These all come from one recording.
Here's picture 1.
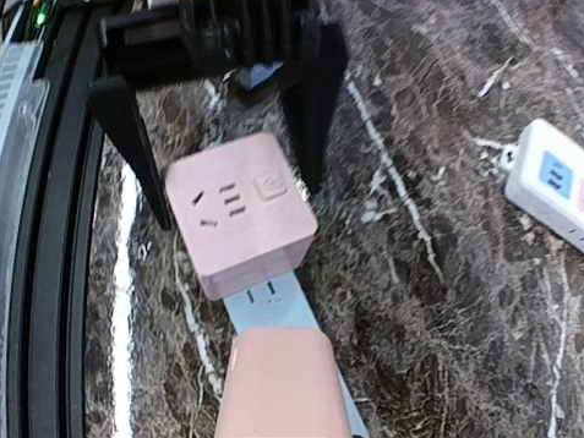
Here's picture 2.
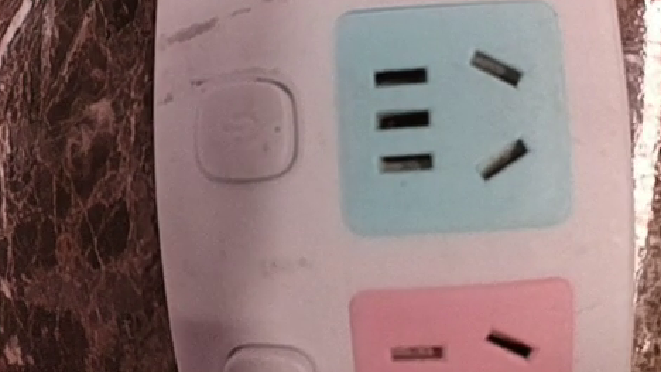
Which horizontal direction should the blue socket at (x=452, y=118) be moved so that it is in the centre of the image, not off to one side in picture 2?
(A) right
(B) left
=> B
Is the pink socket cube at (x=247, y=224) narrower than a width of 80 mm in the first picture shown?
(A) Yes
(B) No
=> A
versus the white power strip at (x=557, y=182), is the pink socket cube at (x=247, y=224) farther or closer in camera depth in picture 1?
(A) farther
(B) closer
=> B
